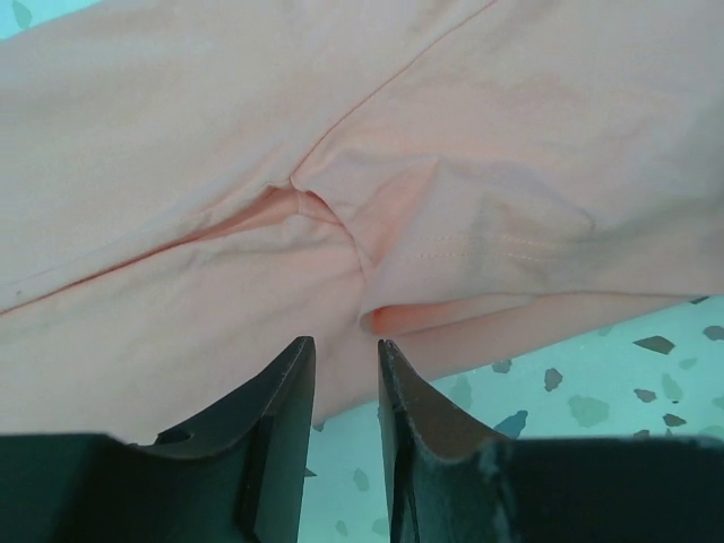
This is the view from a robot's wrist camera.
Operator: What's the distance from my viewpoint to the surface at <95, 413>? Tell me briefly.
Robot: Somewhere near 8.6 in.
Operator: Give me the depth of the surface at <321, 509>. Answer in a sentence.
Robot: The depth is 8.5 in.
Operator: Along the viewing direction, how far away is the surface at <630, 134>? Tell me briefly.
Robot: 7.9 in.
Operator: Check whether the distance from the camera to the surface at <675, 287> is below 5 in.
Robot: no
Operator: Check whether the distance from the camera to the surface at <118, 336> is below 12 in.
Robot: yes
Operator: So how far is the surface at <321, 509> from the surface at <158, 325>? Tell me briefly.
Robot: Just about 4.8 in.
